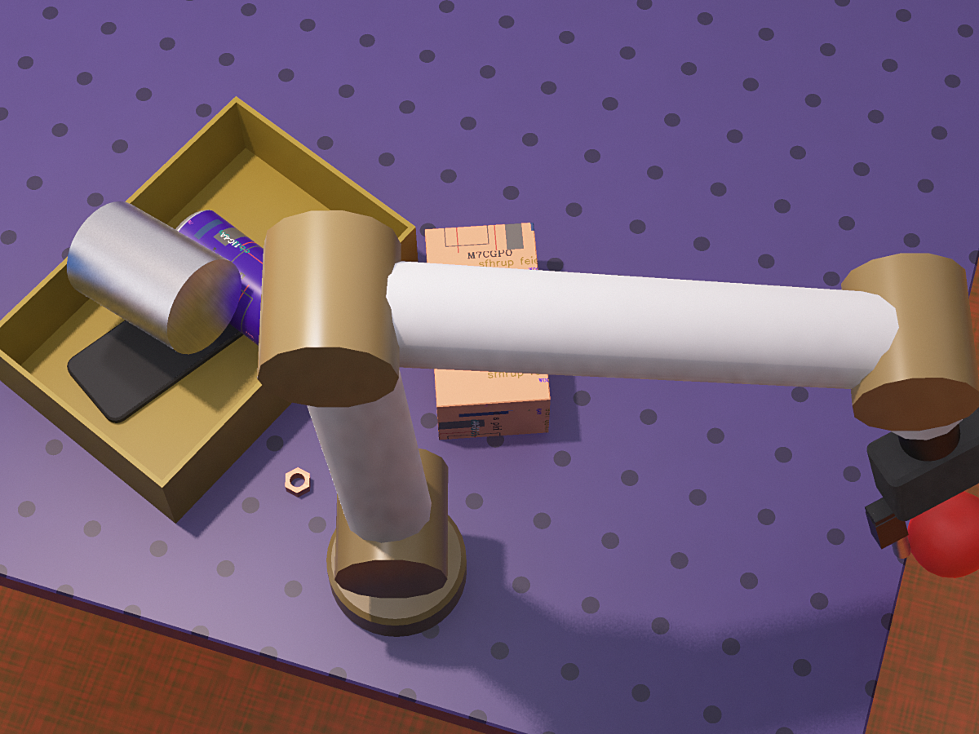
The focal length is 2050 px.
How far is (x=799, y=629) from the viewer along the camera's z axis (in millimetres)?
1606

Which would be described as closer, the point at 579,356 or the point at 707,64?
the point at 579,356

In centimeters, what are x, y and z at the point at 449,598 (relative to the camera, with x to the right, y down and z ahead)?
(-3.1, 17.8, 158.4)

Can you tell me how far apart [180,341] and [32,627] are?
779mm

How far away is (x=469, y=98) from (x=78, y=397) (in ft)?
1.430

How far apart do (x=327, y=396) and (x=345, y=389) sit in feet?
0.050

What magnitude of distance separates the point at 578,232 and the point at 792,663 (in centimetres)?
41.6

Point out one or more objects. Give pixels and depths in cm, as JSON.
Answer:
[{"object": "mug", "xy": [154, 276], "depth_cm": 158.7}]

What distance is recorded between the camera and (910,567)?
230.0cm

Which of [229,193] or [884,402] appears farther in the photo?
[229,193]

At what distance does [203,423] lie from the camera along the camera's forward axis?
5.517 ft

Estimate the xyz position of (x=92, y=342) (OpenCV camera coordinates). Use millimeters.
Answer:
(-331, -21, 1715)

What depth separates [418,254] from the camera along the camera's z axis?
5.756ft

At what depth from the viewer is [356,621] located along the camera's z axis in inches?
62.92

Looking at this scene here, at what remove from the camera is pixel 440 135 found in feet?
5.928

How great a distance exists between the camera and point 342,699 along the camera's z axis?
2234 mm

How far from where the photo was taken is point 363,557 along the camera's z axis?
148.0cm

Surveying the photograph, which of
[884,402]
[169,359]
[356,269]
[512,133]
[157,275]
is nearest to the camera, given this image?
[356,269]
